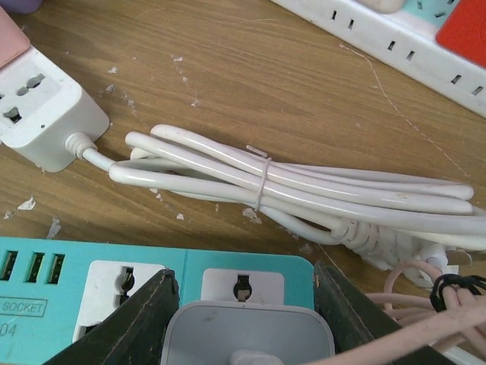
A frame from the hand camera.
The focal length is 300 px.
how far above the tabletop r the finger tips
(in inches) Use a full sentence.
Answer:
The tool tip's height over the tabletop is 2.3in.
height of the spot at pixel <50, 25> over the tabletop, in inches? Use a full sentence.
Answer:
Relative to the tabletop, the height of the spot at pixel <50, 25> is 0.0in.
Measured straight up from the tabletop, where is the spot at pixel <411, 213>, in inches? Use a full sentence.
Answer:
Relative to the tabletop, the height of the spot at pixel <411, 213> is 1.6in.
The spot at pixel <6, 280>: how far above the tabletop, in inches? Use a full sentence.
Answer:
The spot at pixel <6, 280> is 1.2in above the tabletop.
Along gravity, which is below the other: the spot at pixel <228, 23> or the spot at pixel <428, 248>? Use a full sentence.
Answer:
The one that's lower is the spot at pixel <228, 23>.
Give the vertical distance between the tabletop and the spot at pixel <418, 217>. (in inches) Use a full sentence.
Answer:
Relative to the tabletop, the height of the spot at pixel <418, 217> is 1.6in.
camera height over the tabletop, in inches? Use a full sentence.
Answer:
The camera is 6.2in above the tabletop.
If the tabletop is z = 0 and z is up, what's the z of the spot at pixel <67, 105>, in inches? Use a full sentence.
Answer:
Relative to the tabletop, the height of the spot at pixel <67, 105> is 1.2in.
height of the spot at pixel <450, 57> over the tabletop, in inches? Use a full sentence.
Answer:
Relative to the tabletop, the height of the spot at pixel <450, 57> is 1.1in.
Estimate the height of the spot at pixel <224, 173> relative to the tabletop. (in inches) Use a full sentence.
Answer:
The spot at pixel <224, 173> is 1.3in above the tabletop.
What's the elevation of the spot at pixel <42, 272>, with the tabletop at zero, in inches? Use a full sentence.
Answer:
The spot at pixel <42, 272> is 1.2in above the tabletop.
